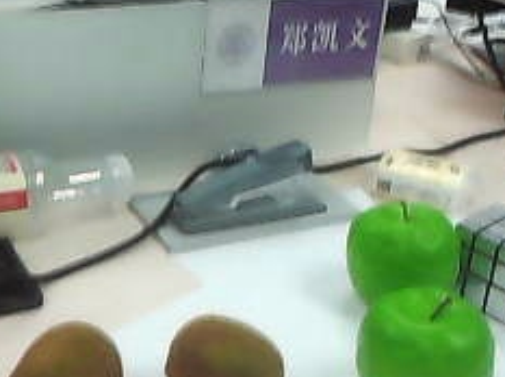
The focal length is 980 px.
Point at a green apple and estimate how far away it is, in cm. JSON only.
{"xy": [423, 354], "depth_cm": 55.9}
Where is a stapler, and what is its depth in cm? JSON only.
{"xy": [265, 187], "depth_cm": 81.2}
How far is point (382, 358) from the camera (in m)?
0.57
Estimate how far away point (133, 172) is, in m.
0.84
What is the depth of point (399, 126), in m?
1.04
